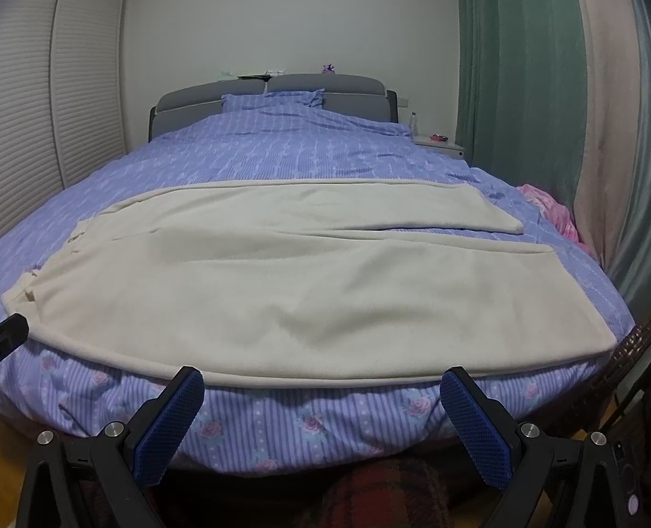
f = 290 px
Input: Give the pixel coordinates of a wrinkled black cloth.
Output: I can't spot any wrinkled black cloth.
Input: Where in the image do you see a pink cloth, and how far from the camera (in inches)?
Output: 551,210, 38 inches
